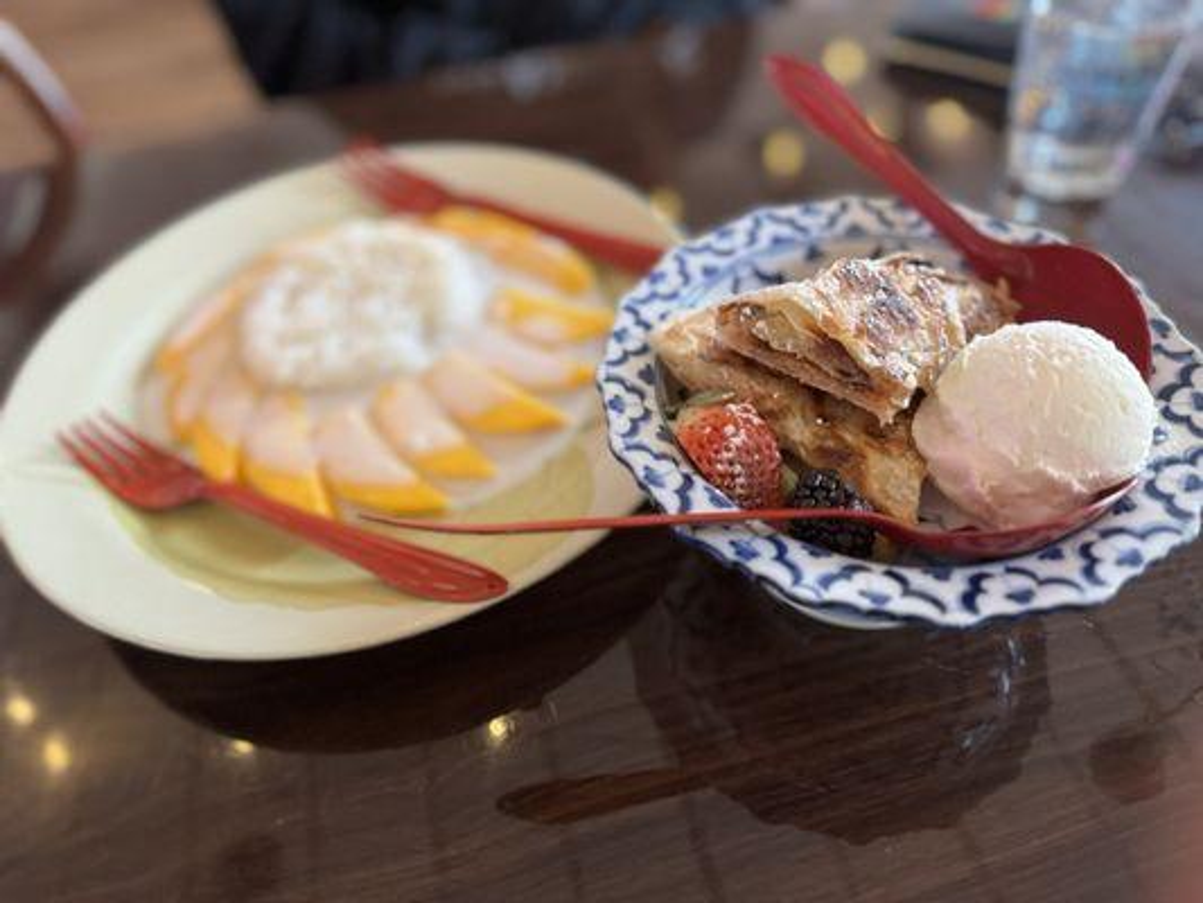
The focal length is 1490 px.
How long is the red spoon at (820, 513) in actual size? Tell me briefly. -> 168 millimeters or so.
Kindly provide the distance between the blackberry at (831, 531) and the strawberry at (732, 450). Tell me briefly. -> 31 millimeters or so.
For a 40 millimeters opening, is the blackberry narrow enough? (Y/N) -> Y.
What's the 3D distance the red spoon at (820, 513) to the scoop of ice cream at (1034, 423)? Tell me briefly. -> 56 millimeters
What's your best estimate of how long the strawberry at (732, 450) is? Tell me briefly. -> Roughly 33 millimeters at its longest.
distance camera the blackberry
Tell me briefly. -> 352 millimeters.
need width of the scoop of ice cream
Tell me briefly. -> roughly 56 millimeters
